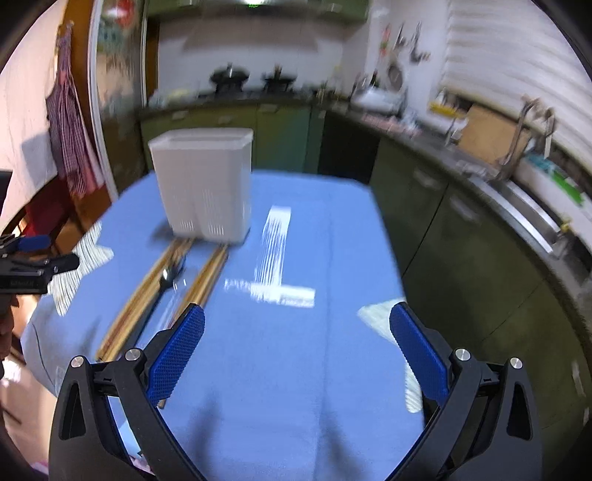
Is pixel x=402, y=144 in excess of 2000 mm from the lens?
no
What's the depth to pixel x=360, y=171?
1045 mm
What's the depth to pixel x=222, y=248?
334 mm
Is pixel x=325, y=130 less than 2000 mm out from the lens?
yes
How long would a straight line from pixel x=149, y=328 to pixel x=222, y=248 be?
161 mm
